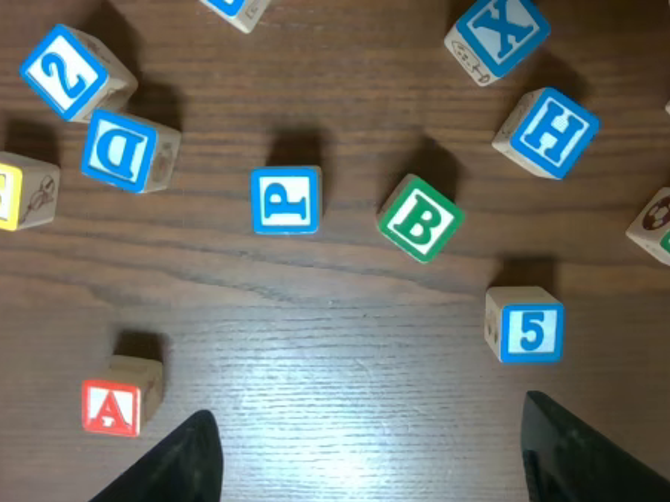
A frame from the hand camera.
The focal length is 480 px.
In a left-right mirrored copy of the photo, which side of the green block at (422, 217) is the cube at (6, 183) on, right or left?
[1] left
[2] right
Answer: [2] right
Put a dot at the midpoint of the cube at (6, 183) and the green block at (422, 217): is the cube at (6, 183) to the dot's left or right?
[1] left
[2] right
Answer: [1] left
